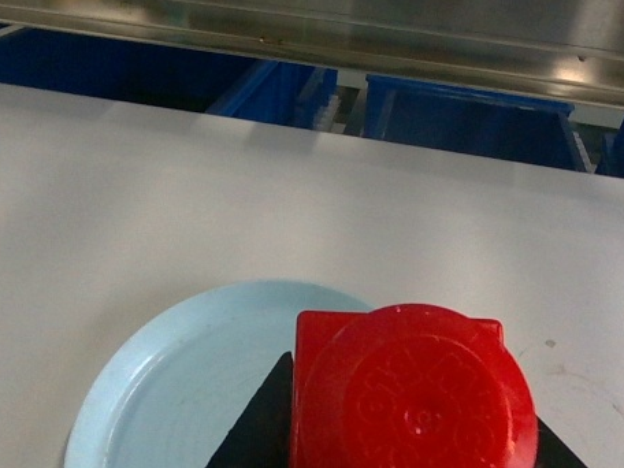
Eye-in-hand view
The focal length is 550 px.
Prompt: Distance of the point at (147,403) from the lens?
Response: ~28.2 centimeters.

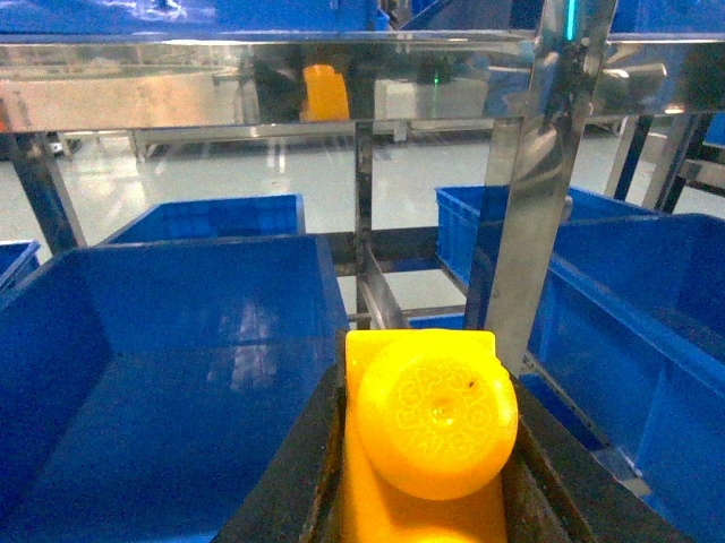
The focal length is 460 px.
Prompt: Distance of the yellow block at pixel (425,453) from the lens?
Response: ~6.7 centimeters.

